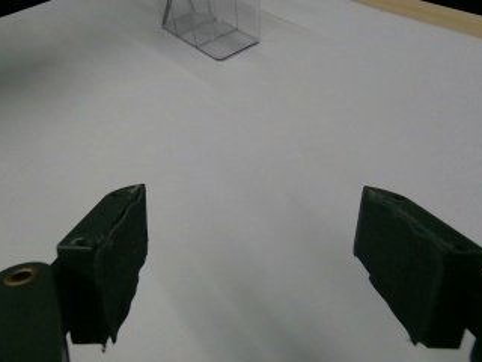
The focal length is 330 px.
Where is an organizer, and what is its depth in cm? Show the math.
Pixel: (214, 26)
Edges: (167, 30), (258, 30)
Apparent span = 258 - 167 = 91 px
Actual span ≈ 10.8 cm
Depth = focal length × actual span / apparent span = 330 × 10.8 / 91 = 39.2 cm
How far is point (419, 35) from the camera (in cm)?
33.2
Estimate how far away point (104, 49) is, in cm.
38.9
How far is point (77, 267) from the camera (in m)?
0.068
